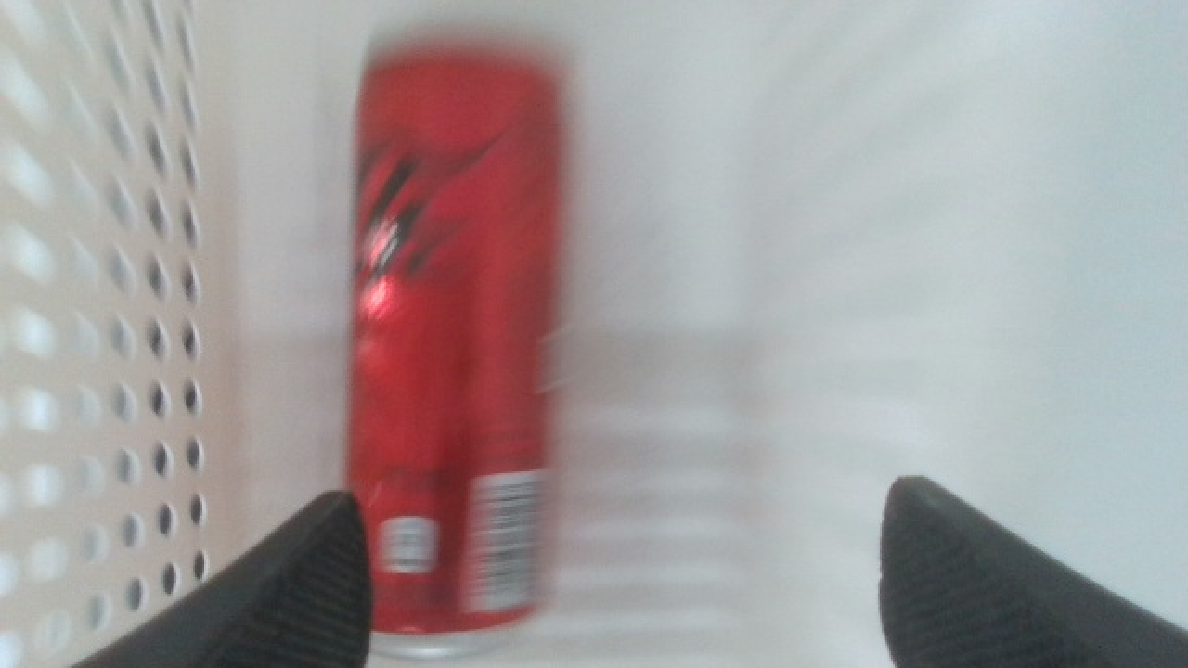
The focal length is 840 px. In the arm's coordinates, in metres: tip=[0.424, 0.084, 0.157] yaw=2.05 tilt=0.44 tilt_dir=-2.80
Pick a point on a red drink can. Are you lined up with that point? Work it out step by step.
Red drink can: pixel (455, 353)
Spot straight below the gripper: (589, 452)
Offset right in the picture ≈ -0.032 m
Offset up in the picture ≈ 0.030 m
Picture right, in the arm's axes = (cos(yaw), sin(yaw)) = (cos(2.05), sin(2.05)) = (-0.461, 0.887)
Picture up, in the arm's axes = (-sin(yaw), cos(yaw)) = (-0.887, -0.461)
Move = offset right × picture right + offset up × picture up = -0.032 × (-0.461, 0.887) + 0.030 × (-0.887, -0.461) = (-0.012, -0.042) m
Goal = tip + move = (0.424, 0.084) + (-0.012, -0.042) = (0.412, 0.042) m
Length of the move = √((-0.012)² + (-0.042)²) = 0.044 m
Lined up (within 0.02 m)? 0.044 ≥ 0.02, so no
